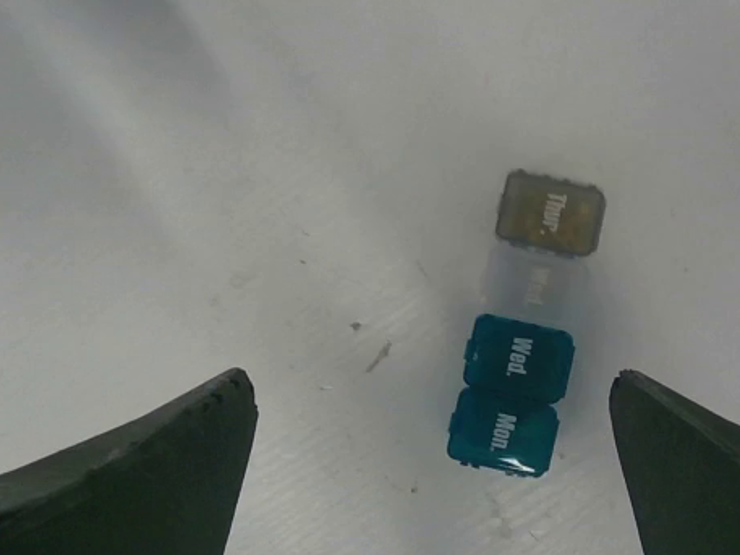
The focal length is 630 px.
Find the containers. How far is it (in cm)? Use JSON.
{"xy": [520, 329], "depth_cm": 24.1}
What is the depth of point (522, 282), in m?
0.263
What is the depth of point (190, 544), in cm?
11.1
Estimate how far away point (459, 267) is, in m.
0.264
